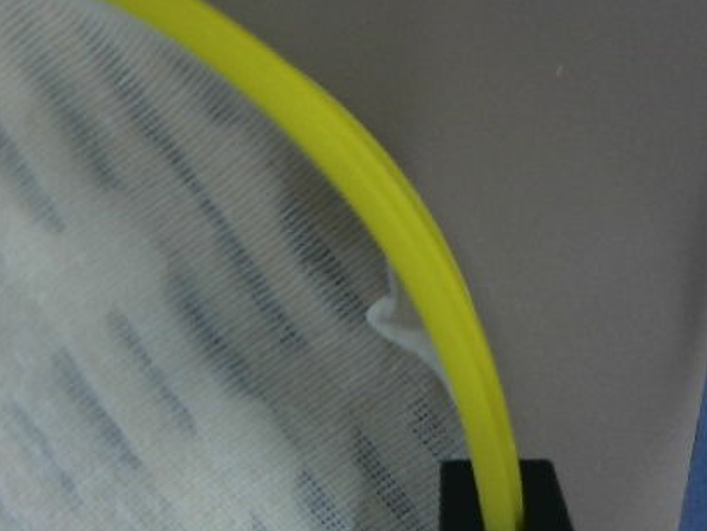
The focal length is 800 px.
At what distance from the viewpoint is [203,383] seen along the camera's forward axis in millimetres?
171

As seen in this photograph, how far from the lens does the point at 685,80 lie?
0.18m

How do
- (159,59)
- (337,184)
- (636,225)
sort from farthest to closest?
(636,225)
(159,59)
(337,184)

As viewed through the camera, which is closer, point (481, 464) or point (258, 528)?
point (481, 464)

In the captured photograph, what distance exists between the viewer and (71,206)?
0.17 meters

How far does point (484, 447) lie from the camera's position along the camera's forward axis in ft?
0.43

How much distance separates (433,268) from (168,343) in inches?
2.74

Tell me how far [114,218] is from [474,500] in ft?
0.30

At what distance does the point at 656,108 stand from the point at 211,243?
0.11 m

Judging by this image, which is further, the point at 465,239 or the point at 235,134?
the point at 465,239

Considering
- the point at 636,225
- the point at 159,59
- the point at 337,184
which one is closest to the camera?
the point at 337,184

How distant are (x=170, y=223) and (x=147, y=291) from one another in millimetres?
15

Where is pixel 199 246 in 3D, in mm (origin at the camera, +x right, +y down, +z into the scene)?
(-31, -4, 167)

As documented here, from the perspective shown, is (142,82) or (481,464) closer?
(481,464)

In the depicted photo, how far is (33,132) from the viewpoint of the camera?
0.17 m

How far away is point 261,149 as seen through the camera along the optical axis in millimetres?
160

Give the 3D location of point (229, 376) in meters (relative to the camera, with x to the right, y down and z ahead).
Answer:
(-0.025, 0.023, 0.170)

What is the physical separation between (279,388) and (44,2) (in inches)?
3.49

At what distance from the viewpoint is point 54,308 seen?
0.567 ft

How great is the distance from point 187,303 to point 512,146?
8.3 cm

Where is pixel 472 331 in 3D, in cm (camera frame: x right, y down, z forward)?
(1.9, 1.1, 12.8)

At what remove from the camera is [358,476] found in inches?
6.56

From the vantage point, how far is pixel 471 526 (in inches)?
5.22
